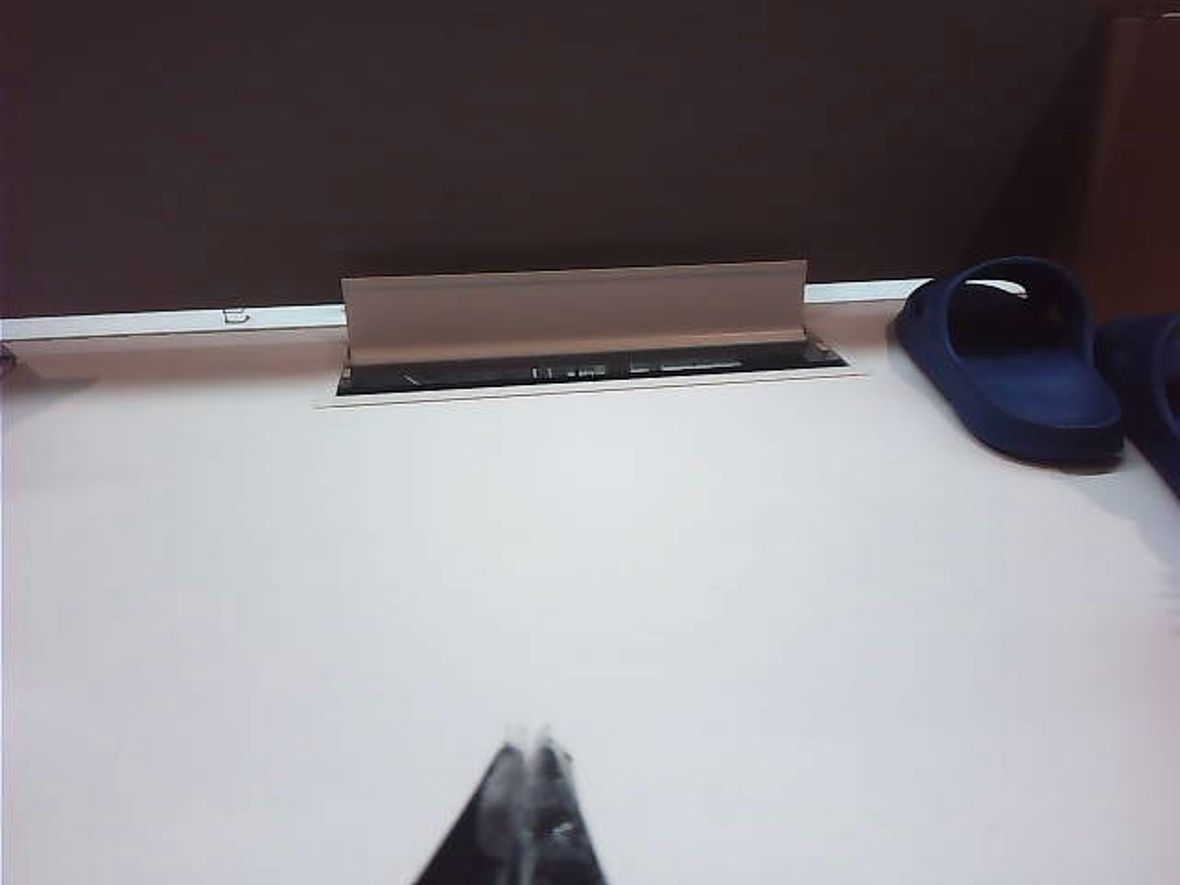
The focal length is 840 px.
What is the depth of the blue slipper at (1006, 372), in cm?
54.7
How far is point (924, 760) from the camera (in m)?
0.300
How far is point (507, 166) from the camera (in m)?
0.637
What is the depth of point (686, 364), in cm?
61.8
